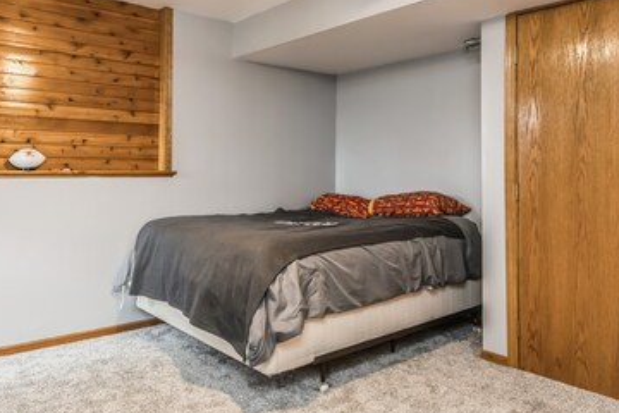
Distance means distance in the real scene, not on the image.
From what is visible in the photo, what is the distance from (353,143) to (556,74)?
7.17 ft

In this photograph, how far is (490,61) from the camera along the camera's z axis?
120 inches

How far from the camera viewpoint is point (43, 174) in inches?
120

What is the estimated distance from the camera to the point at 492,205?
10.2 feet

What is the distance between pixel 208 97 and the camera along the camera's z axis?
3895 millimetres

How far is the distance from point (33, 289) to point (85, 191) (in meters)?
0.67

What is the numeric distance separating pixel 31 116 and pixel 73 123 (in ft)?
0.88

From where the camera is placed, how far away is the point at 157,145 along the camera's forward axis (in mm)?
3720

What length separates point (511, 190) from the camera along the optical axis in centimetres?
300

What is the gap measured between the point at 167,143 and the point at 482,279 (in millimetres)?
2294

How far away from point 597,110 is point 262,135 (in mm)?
2444

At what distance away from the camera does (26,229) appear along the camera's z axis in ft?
9.90

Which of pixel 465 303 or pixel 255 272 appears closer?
pixel 255 272

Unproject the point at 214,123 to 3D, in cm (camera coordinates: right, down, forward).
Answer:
(-75, -66, 394)

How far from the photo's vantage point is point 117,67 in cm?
347

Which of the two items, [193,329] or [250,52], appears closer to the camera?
[193,329]

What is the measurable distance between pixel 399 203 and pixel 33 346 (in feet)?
8.48

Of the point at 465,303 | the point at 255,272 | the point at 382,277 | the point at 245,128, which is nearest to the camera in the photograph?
the point at 255,272

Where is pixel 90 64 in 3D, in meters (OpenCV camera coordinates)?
(-1.50, -0.97, 3.34)

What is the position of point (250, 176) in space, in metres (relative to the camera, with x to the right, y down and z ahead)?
(-0.50, -0.26, 4.21)

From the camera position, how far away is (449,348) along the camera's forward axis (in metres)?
3.29

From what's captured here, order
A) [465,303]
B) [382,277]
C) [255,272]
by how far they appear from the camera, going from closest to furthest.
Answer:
[255,272] → [382,277] → [465,303]

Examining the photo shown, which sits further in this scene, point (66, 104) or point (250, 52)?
point (250, 52)
